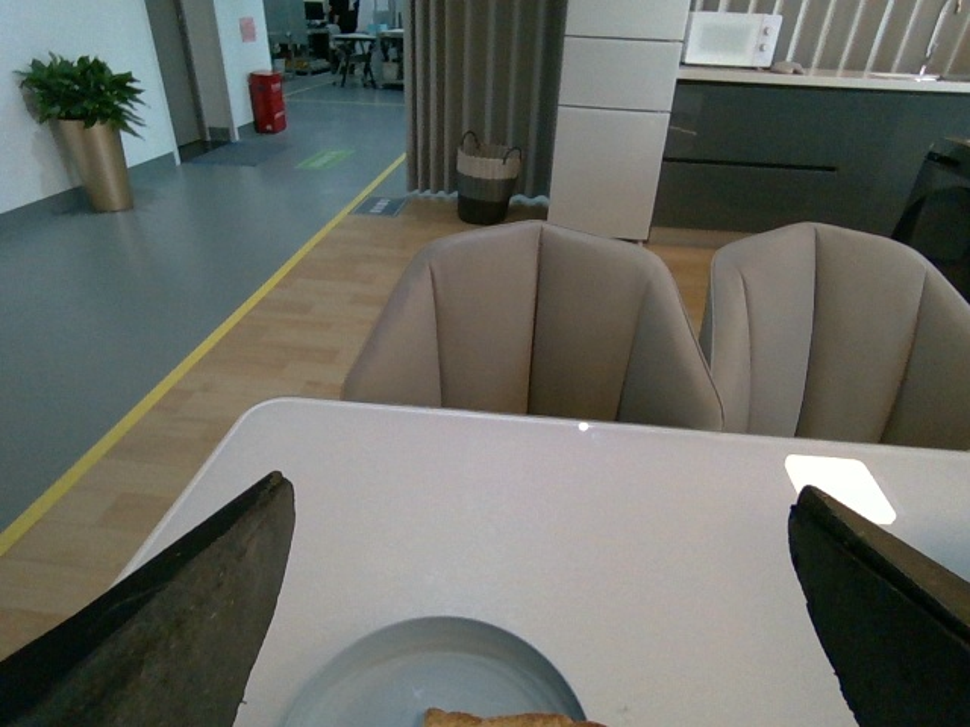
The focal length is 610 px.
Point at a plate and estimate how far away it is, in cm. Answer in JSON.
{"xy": [399, 667], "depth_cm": 44.0}
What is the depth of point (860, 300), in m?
0.815
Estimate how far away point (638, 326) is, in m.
0.790
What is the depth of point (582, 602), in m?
0.503
